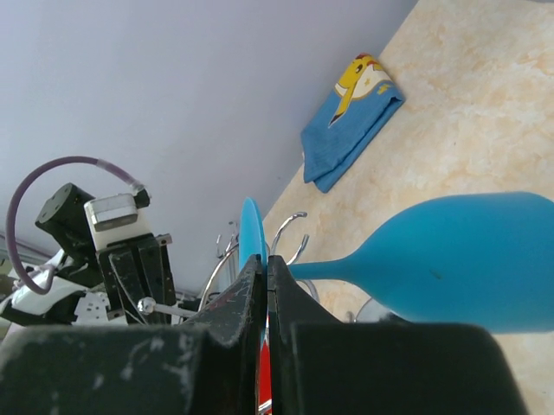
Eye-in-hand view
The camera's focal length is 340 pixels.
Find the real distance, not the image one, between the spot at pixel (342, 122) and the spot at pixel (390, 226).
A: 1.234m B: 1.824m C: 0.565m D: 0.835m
C
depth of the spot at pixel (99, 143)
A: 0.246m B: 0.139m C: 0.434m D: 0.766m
D
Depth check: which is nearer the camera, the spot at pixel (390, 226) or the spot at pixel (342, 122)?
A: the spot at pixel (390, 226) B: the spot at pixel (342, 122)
A
